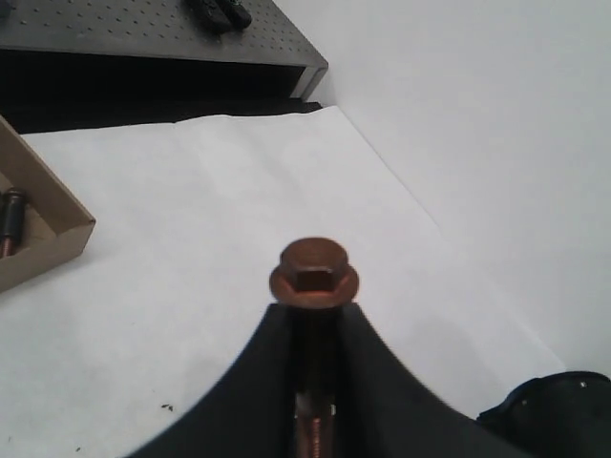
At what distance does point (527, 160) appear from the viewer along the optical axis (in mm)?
701

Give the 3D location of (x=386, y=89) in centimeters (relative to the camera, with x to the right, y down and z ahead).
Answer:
(14.0, -20.9, 82.6)

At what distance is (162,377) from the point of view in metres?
0.393

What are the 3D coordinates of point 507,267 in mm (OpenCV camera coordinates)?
(321, 94, 757)

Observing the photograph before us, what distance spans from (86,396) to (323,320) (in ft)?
1.054

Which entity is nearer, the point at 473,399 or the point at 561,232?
the point at 473,399

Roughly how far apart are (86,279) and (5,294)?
0.201ft

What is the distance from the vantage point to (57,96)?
0.539m

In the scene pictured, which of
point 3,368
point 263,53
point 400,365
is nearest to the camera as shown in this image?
point 400,365

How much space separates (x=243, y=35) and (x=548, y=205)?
53.6cm

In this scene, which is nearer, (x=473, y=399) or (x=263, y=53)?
(x=473, y=399)

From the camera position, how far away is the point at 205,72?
0.674 metres

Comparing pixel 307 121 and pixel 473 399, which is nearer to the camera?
pixel 473 399

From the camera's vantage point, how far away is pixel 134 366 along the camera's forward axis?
38.6 centimetres

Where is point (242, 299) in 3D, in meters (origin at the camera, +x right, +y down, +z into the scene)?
(-0.066, 0.094, 0.489)

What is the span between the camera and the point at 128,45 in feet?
1.874

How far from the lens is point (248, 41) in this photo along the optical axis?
0.762 metres

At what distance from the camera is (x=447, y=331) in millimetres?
638

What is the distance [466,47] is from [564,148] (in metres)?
0.207

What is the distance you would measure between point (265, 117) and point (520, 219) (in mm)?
424

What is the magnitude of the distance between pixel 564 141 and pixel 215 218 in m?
0.493

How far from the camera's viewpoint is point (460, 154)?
2.510 ft

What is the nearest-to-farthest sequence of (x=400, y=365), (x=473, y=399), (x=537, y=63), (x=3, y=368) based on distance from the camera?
(x=400, y=365) → (x=3, y=368) → (x=473, y=399) → (x=537, y=63)
